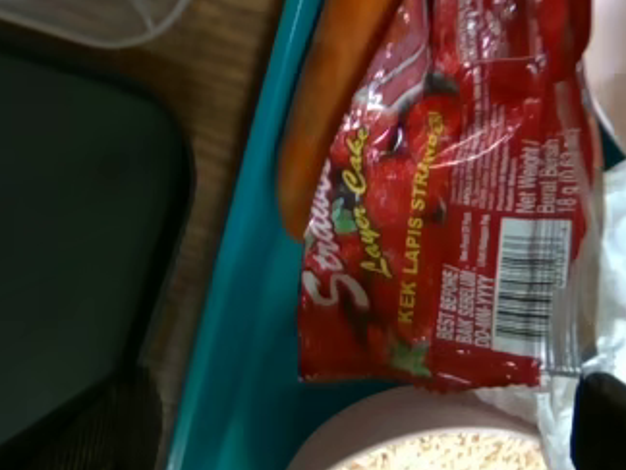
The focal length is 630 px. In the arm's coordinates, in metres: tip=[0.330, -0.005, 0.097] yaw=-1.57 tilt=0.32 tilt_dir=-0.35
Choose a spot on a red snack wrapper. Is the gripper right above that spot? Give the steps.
Red snack wrapper: at (451, 254)
Spot straight below the gripper: (339, 290)
Gap right in the image ≈ 0.028 m
Gap up in the image ≈ 0.005 m
Image right, in the arm's axes = (cos(yaw), sin(yaw)) = (cos(-1.57), sin(-1.57)) = (0.001, -1.000)
Image up, in the arm's axes = (-sin(yaw), cos(yaw)) = (1.000, 0.001)
Move = gap right · image right + gap up · image up = 0.028 · (0.001, -1.000) + 0.005 · (1.000, 0.001) = (0.005, -0.028) m
New position = tip + move = (0.330, -0.005) + (0.005, -0.028) = (0.335, -0.033) m
Length of the move = √(0.005² + (-0.028)²) = 0.028 m
Lined up (within 0.02 m)? 0.028 ≥ 0.02, so no
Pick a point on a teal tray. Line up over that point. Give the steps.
Teal tray: at (248, 412)
Spot straight below the gripper: (339, 290)
Gap right in the image ≈ -0.026 m
Gap up in the image ≈ -0.058 m
Image right, in the arm's axes = (cos(yaw), sin(yaw)) = (cos(-1.57), sin(-1.57)) = (0.001, -1.000)
Image up, in the arm's axes = (-sin(yaw), cos(yaw)) = (1.000, 0.001)
Move = gap right · image right + gap up · image up = -0.026 · (0.001, -1.000) + (-0.058) · (1.000, 0.001) = (-0.058, 0.026) m
New position = tip + move = (0.330, -0.005) + (-0.058, 0.026) = (0.272, 0.021) m
Length of the move = √((-0.058)² + 0.026²) = 0.064 m
Already lined up (within 0.02 m)? 0.064 ≥ 0.02, so no
